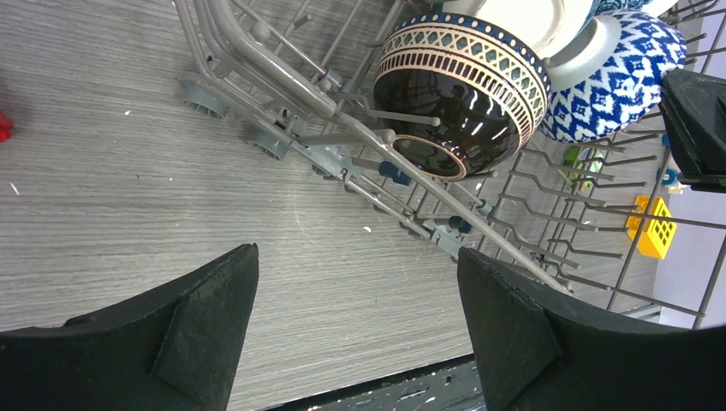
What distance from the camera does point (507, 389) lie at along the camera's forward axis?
0.318 feet

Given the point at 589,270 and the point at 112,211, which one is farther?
the point at 589,270

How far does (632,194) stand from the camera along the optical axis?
584mm

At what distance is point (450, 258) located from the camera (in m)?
0.383

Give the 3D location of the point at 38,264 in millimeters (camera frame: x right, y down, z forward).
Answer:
(-185, 32, 208)

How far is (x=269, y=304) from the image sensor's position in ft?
0.936

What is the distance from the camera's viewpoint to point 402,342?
365mm

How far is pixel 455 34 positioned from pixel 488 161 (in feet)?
0.243

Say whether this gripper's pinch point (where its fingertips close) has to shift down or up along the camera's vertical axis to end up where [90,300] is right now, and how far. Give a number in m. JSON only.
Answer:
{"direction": "down", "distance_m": 0.039}

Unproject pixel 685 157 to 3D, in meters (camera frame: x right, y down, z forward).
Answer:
(0.249, -0.039, 0.282)

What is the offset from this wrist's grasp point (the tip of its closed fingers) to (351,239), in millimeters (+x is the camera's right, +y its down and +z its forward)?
(-7, 9, 167)

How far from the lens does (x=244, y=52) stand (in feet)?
0.346

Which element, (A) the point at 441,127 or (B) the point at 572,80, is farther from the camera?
(B) the point at 572,80

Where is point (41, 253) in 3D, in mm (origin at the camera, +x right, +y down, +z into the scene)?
(-183, 26, 208)

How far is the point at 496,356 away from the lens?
10.4cm

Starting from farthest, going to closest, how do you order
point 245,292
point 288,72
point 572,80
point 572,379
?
1. point 572,80
2. point 245,292
3. point 288,72
4. point 572,379

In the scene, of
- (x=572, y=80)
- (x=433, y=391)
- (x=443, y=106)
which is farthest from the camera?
(x=433, y=391)

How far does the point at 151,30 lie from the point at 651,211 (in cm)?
68.7

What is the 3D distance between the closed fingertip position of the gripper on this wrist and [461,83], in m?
0.105

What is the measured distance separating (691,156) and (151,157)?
0.383 m

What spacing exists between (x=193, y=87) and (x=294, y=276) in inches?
6.07

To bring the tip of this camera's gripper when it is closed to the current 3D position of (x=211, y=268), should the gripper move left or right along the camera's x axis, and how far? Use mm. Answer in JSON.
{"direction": "left", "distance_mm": 44}

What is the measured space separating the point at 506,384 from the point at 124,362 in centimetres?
8.9

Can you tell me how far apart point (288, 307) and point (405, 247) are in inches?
4.79

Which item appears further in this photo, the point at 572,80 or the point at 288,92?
the point at 572,80

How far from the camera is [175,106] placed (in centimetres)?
23.3

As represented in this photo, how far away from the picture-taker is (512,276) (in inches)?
4.10
